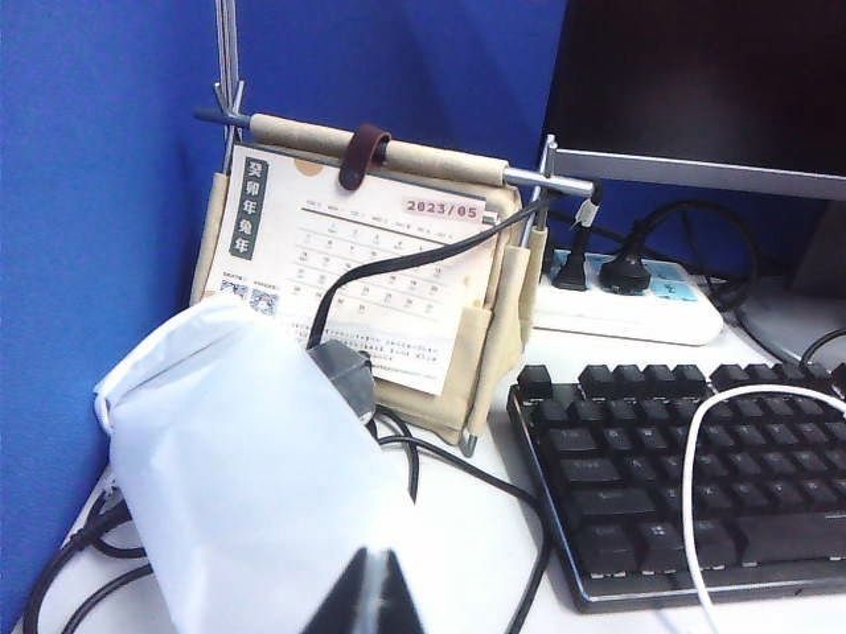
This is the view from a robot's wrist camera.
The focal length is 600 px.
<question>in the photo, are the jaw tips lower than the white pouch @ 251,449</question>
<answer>Yes.</answer>
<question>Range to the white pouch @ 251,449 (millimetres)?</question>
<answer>249 mm.</answer>
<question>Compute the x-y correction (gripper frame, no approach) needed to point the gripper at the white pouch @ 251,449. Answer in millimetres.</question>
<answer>67 mm left; 89 mm down.</answer>
